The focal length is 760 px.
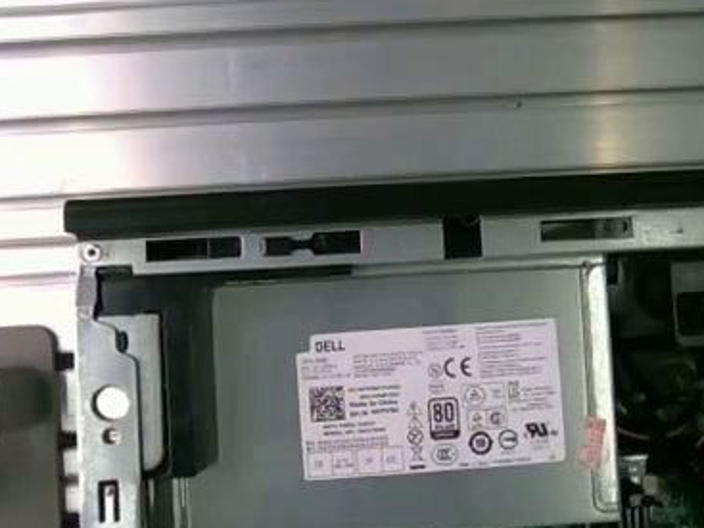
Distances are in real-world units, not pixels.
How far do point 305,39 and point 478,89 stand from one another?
9.1 centimetres

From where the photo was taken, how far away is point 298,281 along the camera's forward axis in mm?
222

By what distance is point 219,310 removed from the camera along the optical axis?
0.220 m

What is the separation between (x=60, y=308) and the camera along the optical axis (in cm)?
37.7

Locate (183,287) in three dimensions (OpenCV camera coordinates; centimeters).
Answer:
(-4.7, 0.7, 21.3)

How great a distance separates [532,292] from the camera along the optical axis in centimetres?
22.3

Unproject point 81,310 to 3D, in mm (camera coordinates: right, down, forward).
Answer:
(-74, 13, 207)

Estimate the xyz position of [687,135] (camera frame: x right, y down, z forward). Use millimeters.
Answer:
(172, -66, 387)

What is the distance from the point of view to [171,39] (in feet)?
1.274

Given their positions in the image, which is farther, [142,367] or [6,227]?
[6,227]

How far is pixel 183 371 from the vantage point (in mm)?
210

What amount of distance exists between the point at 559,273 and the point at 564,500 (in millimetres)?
67

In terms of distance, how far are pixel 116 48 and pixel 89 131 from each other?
1.73 inches

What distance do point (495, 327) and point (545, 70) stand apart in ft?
0.695

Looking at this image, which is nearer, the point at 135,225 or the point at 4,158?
the point at 135,225

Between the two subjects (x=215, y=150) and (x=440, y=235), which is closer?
(x=440, y=235)

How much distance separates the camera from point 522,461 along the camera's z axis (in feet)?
0.720

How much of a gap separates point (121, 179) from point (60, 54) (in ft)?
0.232

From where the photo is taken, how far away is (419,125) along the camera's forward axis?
386 mm

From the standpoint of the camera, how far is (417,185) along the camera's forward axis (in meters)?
0.215

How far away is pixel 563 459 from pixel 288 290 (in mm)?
95
